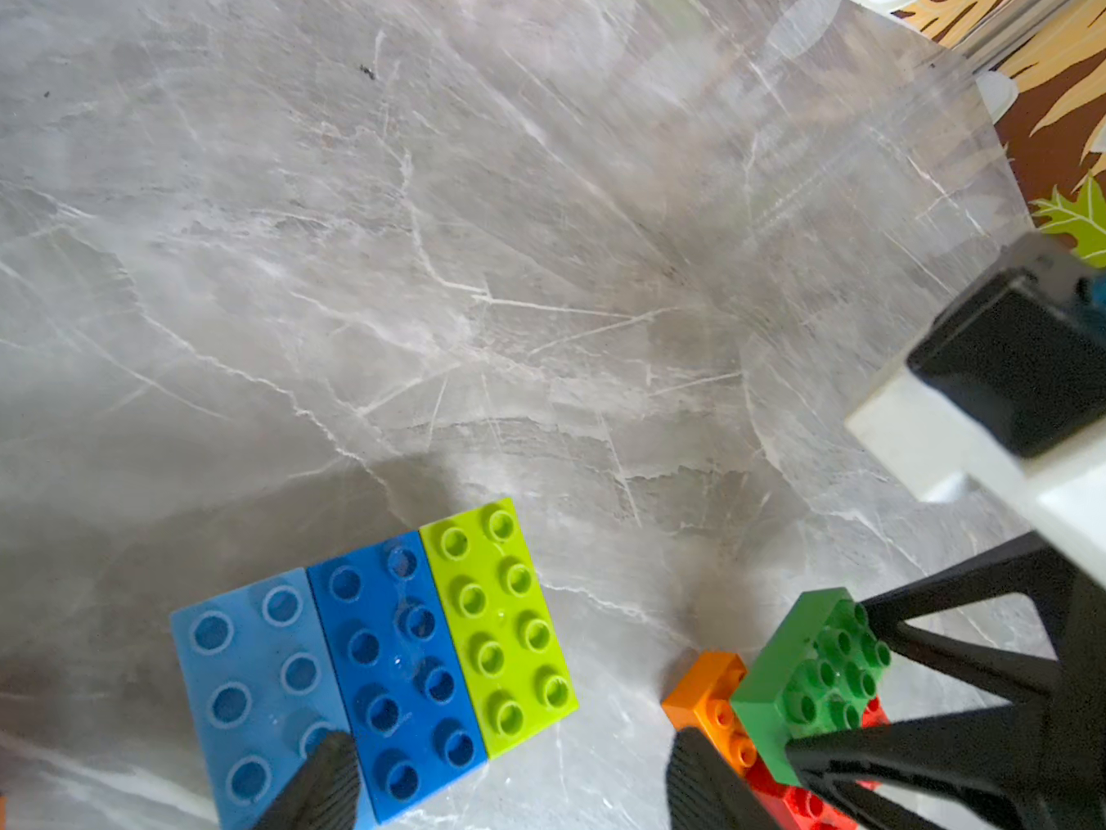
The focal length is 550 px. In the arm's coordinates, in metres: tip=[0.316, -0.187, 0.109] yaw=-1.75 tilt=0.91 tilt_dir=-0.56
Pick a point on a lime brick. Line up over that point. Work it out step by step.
Lime brick: pixel (480, 561)
Spot straight below the gripper: (418, 729)
Error right in the picture: about 0.017 m
Error up in the picture: about 0.043 m
Picture right, in the arm's axes = (cos(yaw), sin(yaw)) = (cos(-1.75), sin(-1.75)) = (-0.178, -0.984)
Picture up, in the arm's axes = (-sin(yaw), cos(yaw)) = (0.984, -0.178)
Move = error right * picture right + error up * picture up = 0.017 * (-0.178, -0.984) + 0.043 * (0.984, -0.178) = (0.039, -0.024) m
New position = tip + move = (0.316, -0.187) + (0.039, -0.024) = (0.355, -0.211) m
Length of the move = sqrt(0.039^2 + (-0.024)^2) = 0.046 m
Lined up before moving (within 0.02 m)? 0.046 >= 0.02, so no
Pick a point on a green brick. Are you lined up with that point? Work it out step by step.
Green brick: pixel (807, 687)
Spot straight below the gripper: (418, 729)
Error right in the picture: about 0.135 m
Error up in the picture: about 0.008 m
Picture right, in the arm's axes = (cos(yaw), sin(yaw)) = (cos(-1.75), sin(-1.75)) = (-0.178, -0.984)
Picture up, in the arm's axes = (-sin(yaw), cos(yaw)) = (0.984, -0.178)
Move = error right * picture right + error up * picture up = 0.135 * (-0.178, -0.984) + 0.008 * (0.984, -0.178) = (-0.016, -0.134) m
New position = tip + move = (0.316, -0.187) + (-0.016, -0.134) = (0.300, -0.321) m
Length of the move = sqrt((-0.016)^2 + (-0.134)^2) = 0.135 m
Lined up (within 0.02 m)? 0.135 >= 0.02, so no
